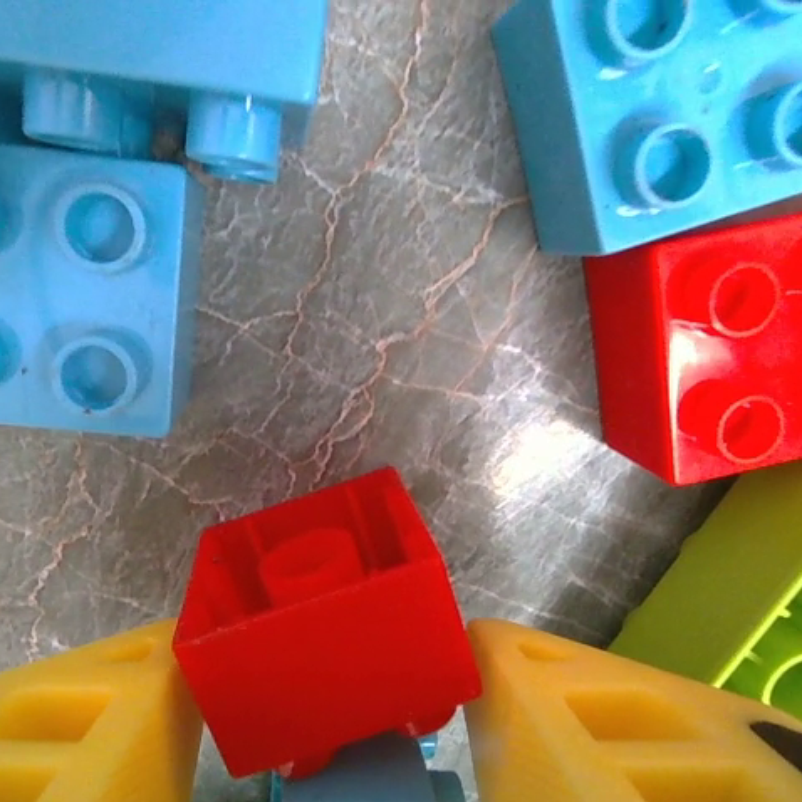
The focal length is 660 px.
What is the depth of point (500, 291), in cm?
9.7
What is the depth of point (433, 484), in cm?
10.4
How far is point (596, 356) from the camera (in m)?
0.099
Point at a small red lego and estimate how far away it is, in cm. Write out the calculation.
Location: (326, 626)
Opposite edges: (184, 676), (450, 584)
Span in pixels = √((450 − 184)² + (676 − 584)²) = 281 px
Physical span ≈ 3.1 cm
Distance from the camera = focal length × physical span / span in pixels = 660 × 3.1 / 281 = 7.3 cm
